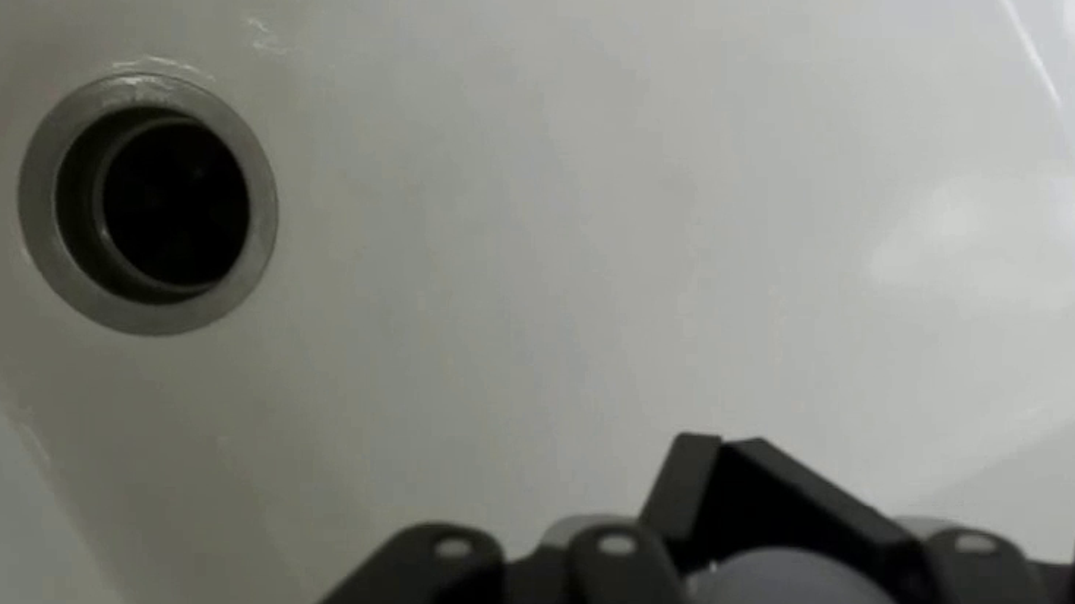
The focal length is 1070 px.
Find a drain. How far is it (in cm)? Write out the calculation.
Pixel: (149, 185)
Edges: (147, 73), (147, 334)
Apparent size = 334 - 73 = 261 px
True size: about 11.3 cm
Depth = focal length * true size / apparent size = 1070 * 11.3 / 261 = 46.3 cm
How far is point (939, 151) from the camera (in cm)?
44.7
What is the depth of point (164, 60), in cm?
45.9
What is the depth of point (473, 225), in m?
0.46
